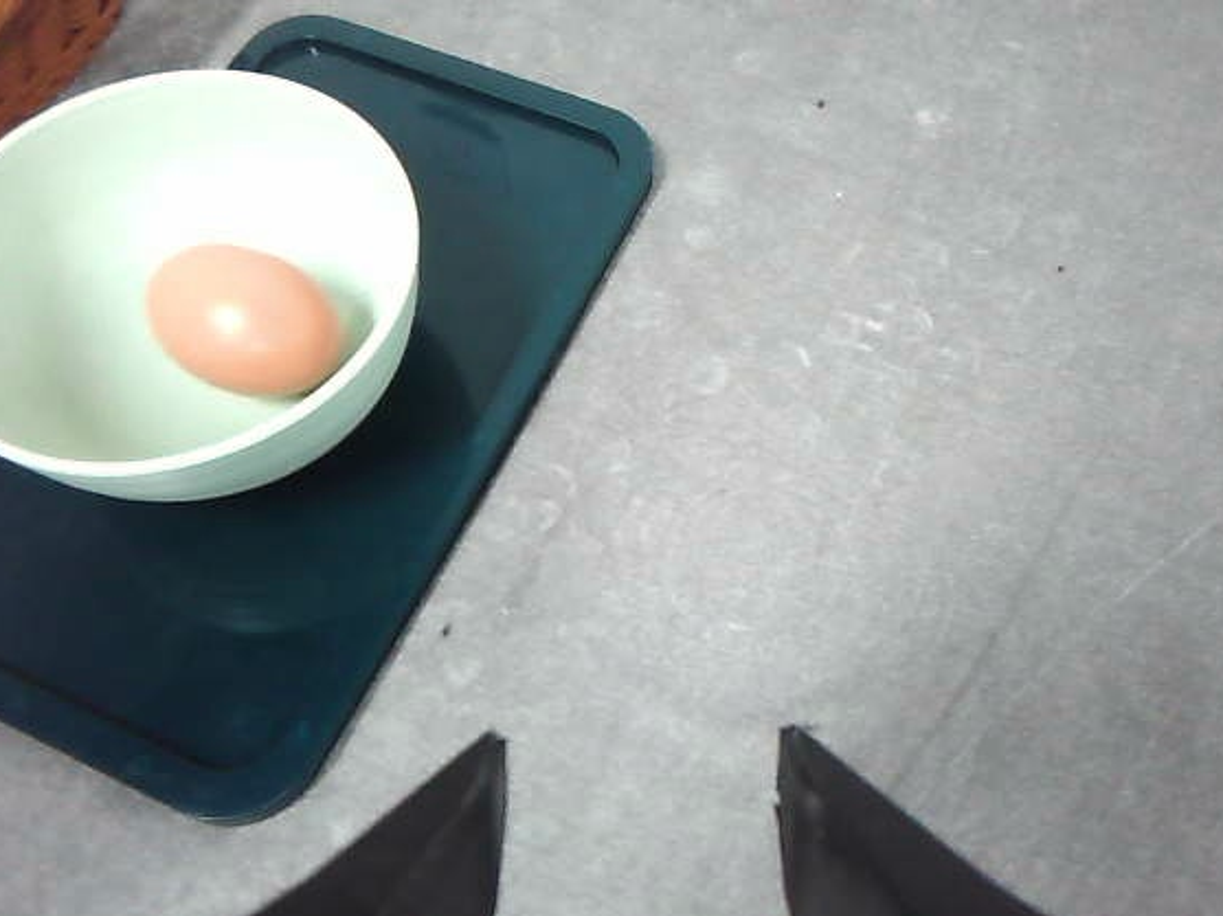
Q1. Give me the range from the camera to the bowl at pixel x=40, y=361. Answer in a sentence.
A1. The photo places the bowl at pixel x=40, y=361 at a depth of 29.0cm.

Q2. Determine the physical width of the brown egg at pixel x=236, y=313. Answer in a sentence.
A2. A grasp on the brown egg at pixel x=236, y=313 requires a jaw opening of about 5.5cm.

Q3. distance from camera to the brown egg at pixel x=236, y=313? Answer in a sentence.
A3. The photo places the brown egg at pixel x=236, y=313 at a depth of 28.4cm.

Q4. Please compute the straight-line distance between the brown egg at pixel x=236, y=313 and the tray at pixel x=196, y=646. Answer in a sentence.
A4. Measured in 3D, the distance from the brown egg at pixel x=236, y=313 to the tray at pixel x=196, y=646 is 9.5cm.

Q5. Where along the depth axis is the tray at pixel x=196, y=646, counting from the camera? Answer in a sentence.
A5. Looking through the camera, the tray at pixel x=196, y=646 is about 28.2cm away.

